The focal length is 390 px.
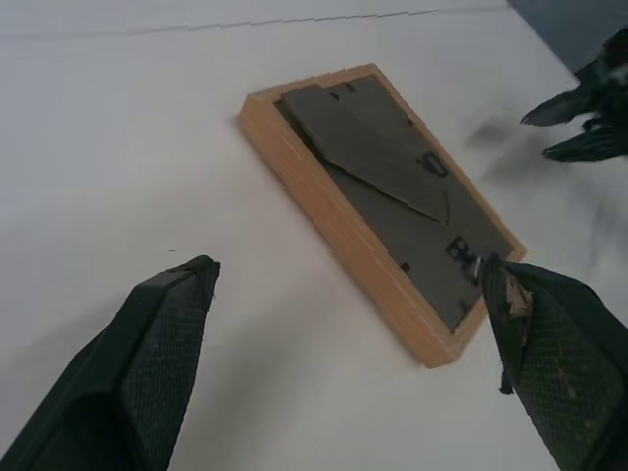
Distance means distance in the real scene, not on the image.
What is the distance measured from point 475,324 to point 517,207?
0.552 ft

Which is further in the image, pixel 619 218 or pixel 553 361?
pixel 619 218

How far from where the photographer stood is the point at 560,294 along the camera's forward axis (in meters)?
0.07

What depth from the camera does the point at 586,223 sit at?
1.250 ft

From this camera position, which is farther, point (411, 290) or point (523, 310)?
point (411, 290)

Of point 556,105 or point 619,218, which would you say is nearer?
point 556,105

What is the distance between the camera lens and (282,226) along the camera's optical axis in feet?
0.65

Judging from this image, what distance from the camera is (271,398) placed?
148 millimetres

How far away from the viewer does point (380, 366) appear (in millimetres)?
189

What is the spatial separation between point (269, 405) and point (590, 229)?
380mm

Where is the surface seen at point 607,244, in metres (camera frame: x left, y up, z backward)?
(-0.295, -0.008, -0.384)

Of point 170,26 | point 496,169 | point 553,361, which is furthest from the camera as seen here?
point 496,169

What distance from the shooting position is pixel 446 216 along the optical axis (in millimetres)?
231

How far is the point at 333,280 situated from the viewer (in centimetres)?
19.9

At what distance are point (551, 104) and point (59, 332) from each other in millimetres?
352

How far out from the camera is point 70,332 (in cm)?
13.2

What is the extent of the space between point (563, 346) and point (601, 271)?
359mm

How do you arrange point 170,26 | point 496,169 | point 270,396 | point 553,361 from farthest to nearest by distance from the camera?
point 496,169, point 170,26, point 270,396, point 553,361

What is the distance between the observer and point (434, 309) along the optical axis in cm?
19.1

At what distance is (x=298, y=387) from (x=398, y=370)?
5.9 centimetres

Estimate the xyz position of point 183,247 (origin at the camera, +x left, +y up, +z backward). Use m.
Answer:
(0.056, -0.005, -0.166)

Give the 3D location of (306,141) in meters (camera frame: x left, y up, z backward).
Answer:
(0.004, 0.048, -0.196)

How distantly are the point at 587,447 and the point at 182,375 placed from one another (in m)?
0.07
